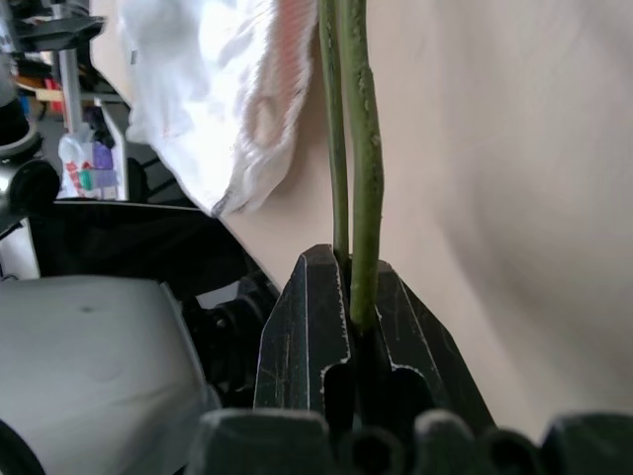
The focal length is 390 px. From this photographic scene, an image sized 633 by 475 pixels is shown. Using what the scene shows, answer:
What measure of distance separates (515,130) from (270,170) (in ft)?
0.368

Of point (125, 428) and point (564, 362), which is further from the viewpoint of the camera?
point (125, 428)

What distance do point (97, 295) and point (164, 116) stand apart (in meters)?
0.150

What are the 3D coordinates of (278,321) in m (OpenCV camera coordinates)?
(-0.006, 0.015, 0.067)

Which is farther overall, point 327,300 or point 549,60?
point 549,60

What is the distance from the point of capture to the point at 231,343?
1.026ft

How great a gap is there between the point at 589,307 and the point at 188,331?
269mm

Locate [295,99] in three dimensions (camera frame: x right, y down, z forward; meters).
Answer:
(-0.007, -0.060, 0.171)

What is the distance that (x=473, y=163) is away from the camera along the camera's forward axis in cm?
11.7

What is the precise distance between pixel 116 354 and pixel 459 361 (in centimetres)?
26.3

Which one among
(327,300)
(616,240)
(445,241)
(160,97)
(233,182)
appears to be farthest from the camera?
(160,97)

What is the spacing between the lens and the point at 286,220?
20.1 centimetres

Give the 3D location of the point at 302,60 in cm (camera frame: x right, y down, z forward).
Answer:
(-0.4, -7.4, 16.6)

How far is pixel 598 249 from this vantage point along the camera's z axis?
95 millimetres

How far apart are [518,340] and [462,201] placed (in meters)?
0.044

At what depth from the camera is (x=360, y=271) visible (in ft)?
0.209

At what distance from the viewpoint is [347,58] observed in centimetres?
5.9

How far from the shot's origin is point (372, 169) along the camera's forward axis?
0.057 meters

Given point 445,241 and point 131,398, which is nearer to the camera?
point 445,241

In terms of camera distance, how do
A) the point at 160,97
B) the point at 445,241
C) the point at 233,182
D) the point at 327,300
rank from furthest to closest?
the point at 160,97 → the point at 233,182 → the point at 445,241 → the point at 327,300

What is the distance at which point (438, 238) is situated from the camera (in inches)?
5.15

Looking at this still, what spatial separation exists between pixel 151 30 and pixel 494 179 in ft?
1.014

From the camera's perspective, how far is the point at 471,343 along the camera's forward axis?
126mm
